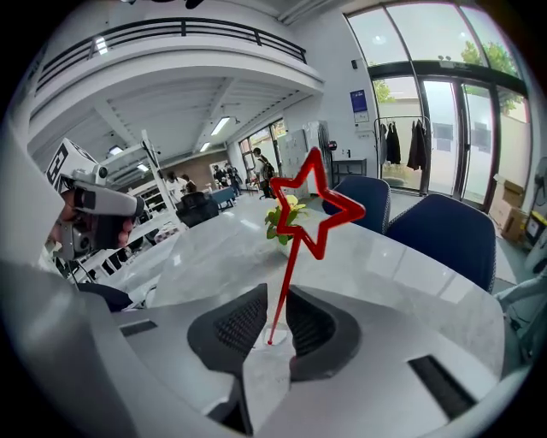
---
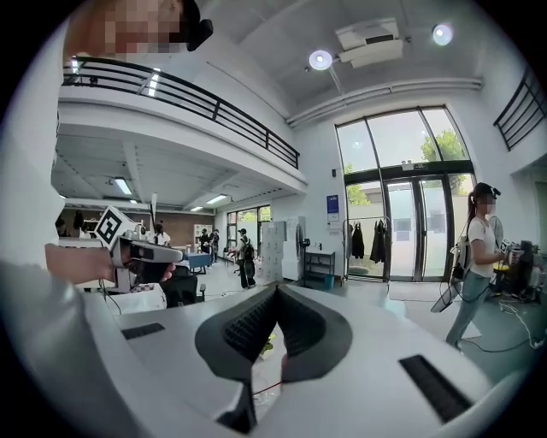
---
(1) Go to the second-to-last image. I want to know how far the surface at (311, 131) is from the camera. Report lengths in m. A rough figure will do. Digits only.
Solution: 3.0
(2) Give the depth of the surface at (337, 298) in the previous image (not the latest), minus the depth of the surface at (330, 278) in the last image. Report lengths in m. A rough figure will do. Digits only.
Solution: -2.8
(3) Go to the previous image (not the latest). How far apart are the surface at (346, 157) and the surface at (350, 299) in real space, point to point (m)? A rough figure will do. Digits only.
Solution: 3.8
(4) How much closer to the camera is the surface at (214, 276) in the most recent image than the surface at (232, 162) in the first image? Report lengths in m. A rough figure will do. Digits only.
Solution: 1.7
